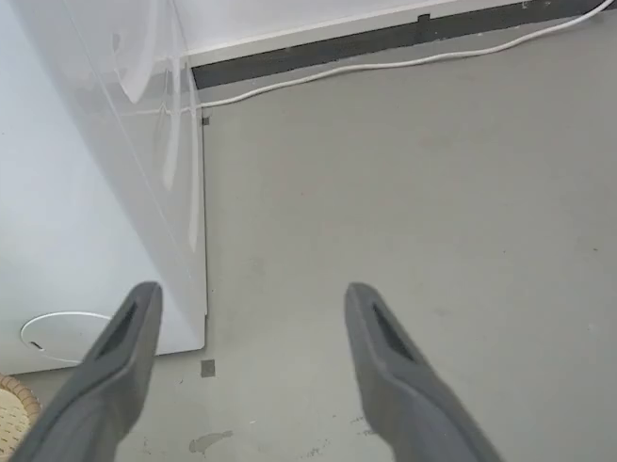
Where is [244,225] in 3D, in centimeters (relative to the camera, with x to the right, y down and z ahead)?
(-9.0, -0.9, 63.1)

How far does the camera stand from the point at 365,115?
752 mm

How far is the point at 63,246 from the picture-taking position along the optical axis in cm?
32.2

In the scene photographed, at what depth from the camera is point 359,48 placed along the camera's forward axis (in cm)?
82.4

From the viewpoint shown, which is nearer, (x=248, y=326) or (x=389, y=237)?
(x=248, y=326)

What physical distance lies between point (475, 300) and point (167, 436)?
1.218 feet

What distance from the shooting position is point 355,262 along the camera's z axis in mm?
582

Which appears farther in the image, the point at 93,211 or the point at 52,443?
the point at 93,211

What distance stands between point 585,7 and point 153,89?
0.757 meters

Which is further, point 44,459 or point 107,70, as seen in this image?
point 107,70

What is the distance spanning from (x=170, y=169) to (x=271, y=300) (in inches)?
7.80

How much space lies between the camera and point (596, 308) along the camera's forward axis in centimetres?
53.0

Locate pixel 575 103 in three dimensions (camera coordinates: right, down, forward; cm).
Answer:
(38.0, -18.4, 73.5)

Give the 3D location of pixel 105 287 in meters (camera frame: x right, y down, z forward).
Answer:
(-0.172, 0.047, 0.367)

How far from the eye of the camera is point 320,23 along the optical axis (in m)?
0.790

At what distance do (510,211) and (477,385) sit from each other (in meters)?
0.241

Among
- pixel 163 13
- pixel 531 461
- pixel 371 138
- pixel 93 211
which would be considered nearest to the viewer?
pixel 93 211

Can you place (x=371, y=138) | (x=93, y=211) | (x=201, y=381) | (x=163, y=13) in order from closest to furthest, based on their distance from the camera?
(x=93, y=211) → (x=201, y=381) → (x=163, y=13) → (x=371, y=138)

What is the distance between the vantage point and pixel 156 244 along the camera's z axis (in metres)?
0.362

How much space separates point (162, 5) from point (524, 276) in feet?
1.854

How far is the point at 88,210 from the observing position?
0.299 m

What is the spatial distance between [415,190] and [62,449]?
0.621m

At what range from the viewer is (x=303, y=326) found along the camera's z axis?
1.736 ft
